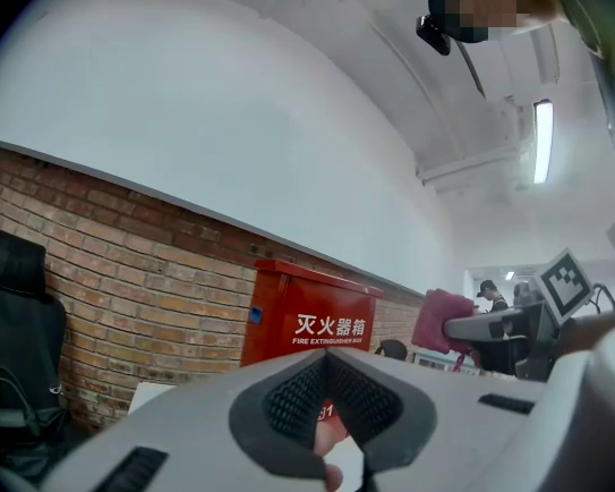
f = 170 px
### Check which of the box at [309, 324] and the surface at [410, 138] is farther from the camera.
the surface at [410, 138]

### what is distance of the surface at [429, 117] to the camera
149.8 cm

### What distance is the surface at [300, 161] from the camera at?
80.9 cm

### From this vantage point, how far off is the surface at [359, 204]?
103.7 cm

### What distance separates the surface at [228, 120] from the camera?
61.7 cm

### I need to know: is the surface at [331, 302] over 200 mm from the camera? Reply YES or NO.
YES

